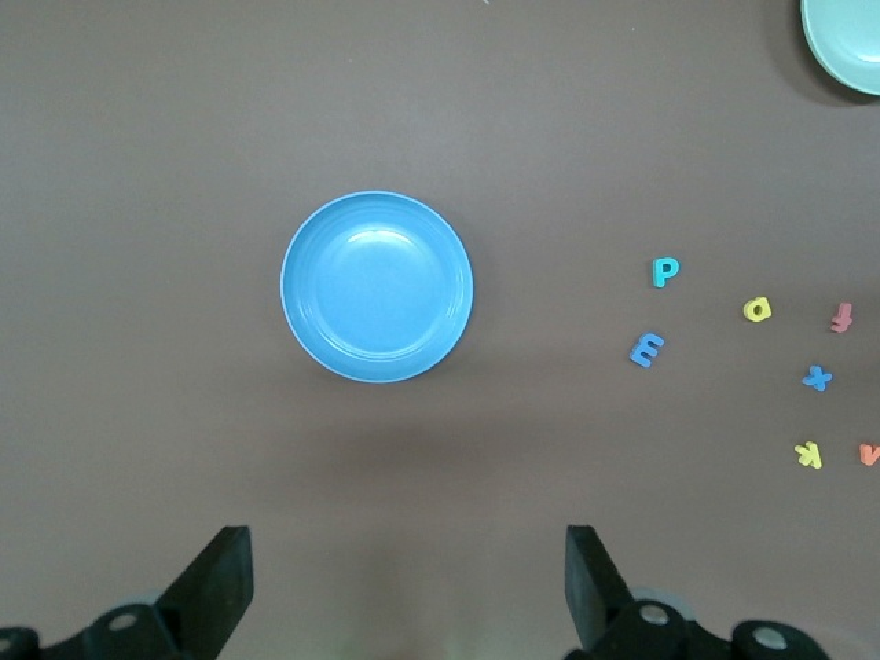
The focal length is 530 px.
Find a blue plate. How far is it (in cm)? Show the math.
Pixel: (377, 278)
Edges: (281, 286), (472, 286)
Span in the image = 472 - 281 = 191 px
Physical span ≈ 19.7 cm
Distance from the camera = focal length * physical span / span in the image = 530 * 19.7 / 191 = 54.7 cm
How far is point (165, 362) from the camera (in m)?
0.581
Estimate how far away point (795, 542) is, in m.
0.643
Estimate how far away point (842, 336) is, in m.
0.599
